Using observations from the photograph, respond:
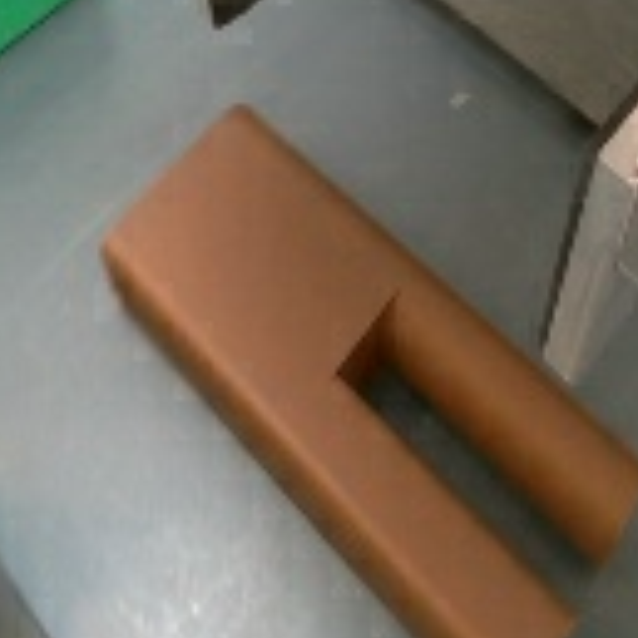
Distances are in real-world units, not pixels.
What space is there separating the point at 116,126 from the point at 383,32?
0.10 metres

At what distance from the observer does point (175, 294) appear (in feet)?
0.72

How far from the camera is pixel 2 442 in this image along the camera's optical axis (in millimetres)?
230

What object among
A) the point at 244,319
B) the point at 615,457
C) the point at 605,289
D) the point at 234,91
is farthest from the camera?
the point at 234,91

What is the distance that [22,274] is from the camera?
254 mm

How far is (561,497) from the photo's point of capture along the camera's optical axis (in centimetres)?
19.5

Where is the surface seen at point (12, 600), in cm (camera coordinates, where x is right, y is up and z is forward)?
(-7.9, -5.4, 20.4)

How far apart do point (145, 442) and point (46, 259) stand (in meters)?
0.06

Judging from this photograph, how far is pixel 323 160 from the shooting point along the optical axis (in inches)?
10.56

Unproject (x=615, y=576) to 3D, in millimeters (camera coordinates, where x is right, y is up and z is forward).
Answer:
(79, -52, 204)

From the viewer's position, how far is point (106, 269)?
233 mm

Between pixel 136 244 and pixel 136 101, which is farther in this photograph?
pixel 136 101

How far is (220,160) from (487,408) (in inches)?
3.90

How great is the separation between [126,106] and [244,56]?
0.05 meters

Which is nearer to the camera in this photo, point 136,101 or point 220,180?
point 220,180

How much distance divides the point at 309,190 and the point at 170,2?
11.3 centimetres

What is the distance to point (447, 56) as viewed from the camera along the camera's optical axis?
0.937ft

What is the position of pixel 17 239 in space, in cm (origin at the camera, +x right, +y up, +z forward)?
(-10.0, 2.0, 26.0)

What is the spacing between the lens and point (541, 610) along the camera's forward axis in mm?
178

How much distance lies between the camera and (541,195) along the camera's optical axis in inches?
10.10

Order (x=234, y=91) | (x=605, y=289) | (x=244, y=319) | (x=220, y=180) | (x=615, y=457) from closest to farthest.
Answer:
(x=605, y=289) → (x=615, y=457) → (x=244, y=319) → (x=220, y=180) → (x=234, y=91)

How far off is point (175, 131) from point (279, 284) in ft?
0.27

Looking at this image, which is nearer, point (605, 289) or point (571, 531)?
point (605, 289)
